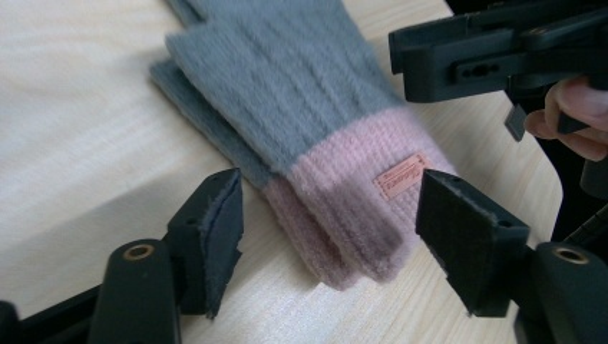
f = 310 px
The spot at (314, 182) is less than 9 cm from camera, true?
no

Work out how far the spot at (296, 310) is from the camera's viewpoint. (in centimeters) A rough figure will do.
12

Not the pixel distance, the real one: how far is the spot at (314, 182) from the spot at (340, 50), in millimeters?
79

